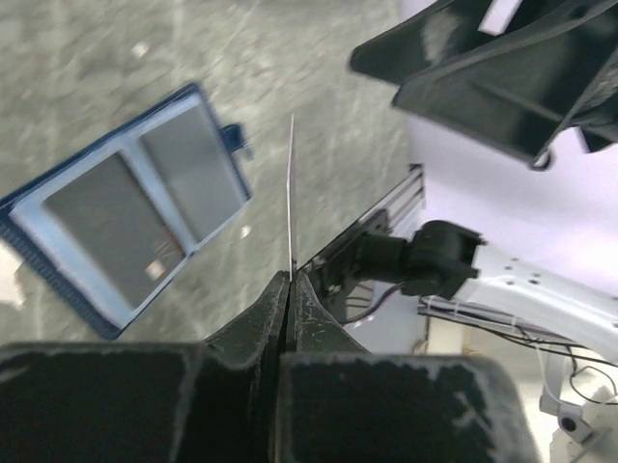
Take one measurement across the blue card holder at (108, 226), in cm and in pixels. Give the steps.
Real size: about 15.3 cm
Opposite edges: (46, 280), (213, 114)
Size in pixels = sqrt((213 - 46)^2 + (280 - 114)^2) = 235 px
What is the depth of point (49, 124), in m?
0.201
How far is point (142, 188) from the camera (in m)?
0.238
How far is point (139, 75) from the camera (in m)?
0.240
